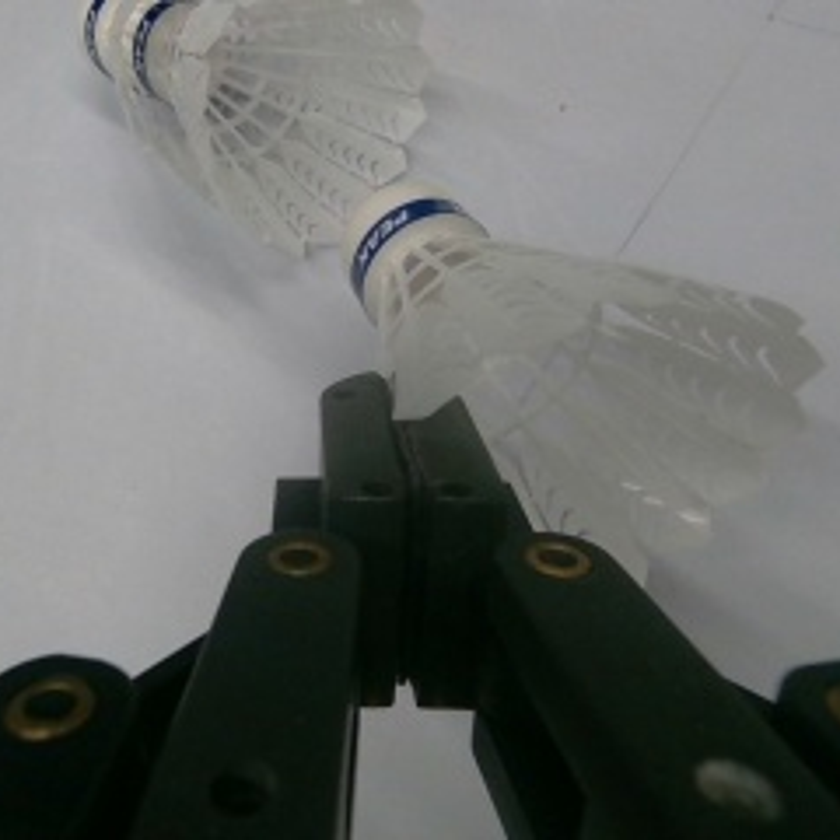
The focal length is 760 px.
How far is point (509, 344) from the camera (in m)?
0.103
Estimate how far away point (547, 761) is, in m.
0.062
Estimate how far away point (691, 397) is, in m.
0.112
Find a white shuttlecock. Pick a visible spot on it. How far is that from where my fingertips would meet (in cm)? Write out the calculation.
Where the fingertips would meet: pixel (384, 464), depth: about 11.2 cm
White shuttlecock: pixel (271, 85), depth: about 19.4 cm
Ahead = object depth - fingertip depth = 19.4 - 11.2 = 8.2 cm
Right of the fingertips: about -2.2 cm
Down from the fingertips: about -9.2 cm
Total distance = sqrt(ahead^2 + right^2 + down^2) = sqrt(8.2^2 + (-2.2)^2 + (-9.2)^2) = 12.5 cm
